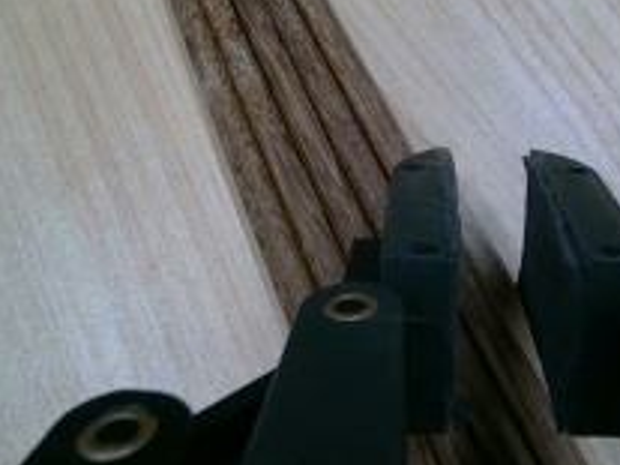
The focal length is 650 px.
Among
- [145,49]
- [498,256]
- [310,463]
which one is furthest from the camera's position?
[145,49]

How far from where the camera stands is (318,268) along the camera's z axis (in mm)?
119

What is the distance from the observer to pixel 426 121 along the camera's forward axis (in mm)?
126

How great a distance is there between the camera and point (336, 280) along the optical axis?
0.117m

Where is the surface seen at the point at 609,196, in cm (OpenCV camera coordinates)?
(3.9, -0.5, 7.9)

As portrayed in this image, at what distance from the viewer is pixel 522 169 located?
4.70 inches

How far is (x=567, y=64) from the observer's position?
0.125 m

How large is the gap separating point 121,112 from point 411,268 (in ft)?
0.284

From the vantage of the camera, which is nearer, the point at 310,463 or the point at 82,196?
the point at 310,463

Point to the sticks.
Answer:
(253,82)

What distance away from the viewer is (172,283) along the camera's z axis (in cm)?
12.4

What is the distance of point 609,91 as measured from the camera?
0.399 feet

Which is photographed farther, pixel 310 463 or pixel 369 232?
pixel 369 232

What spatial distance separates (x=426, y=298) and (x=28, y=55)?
0.112 meters

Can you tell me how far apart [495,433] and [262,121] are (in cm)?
7.2

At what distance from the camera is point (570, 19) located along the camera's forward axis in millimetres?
129

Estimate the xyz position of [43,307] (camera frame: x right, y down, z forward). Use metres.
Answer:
(-0.046, 0.013, 0.127)

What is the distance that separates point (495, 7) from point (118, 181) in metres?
0.085
